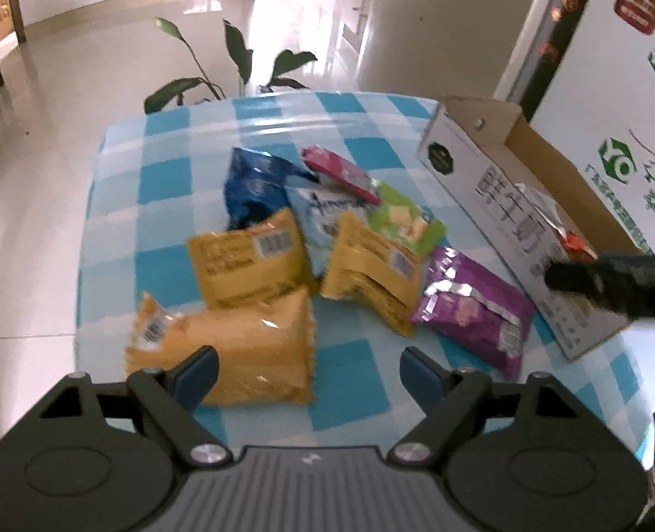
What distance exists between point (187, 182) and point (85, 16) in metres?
2.511

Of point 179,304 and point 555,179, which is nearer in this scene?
point 179,304

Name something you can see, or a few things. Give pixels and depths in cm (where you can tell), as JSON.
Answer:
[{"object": "cardboard box", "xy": [514, 217], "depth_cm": 28.9}, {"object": "white printed panel", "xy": [631, 73]}, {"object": "blue-checked table", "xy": [166, 180], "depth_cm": 30.8}, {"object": "potted plant", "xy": [240, 52], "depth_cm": 61.5}, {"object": "purple pack", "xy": [473, 315], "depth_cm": 23.6}]

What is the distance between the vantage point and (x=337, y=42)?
1.449m

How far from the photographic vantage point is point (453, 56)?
0.552m

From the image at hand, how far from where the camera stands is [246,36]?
53.28 inches

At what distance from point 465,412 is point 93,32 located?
7.615ft

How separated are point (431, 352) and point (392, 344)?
0.032 m

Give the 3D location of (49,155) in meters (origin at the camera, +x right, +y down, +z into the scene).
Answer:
(-0.789, -0.323, 0.713)

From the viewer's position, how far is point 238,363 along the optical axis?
19.1 cm

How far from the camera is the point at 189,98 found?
38.93 inches

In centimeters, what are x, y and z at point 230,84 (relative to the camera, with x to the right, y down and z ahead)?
(-32.4, -62.2, 103.7)

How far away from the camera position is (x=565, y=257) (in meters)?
0.250

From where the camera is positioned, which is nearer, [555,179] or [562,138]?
[555,179]

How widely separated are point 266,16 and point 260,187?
6.292ft

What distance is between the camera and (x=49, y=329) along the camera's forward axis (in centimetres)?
47.2

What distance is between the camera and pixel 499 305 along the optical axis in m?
0.247

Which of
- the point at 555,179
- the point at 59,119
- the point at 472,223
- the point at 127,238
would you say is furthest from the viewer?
the point at 59,119
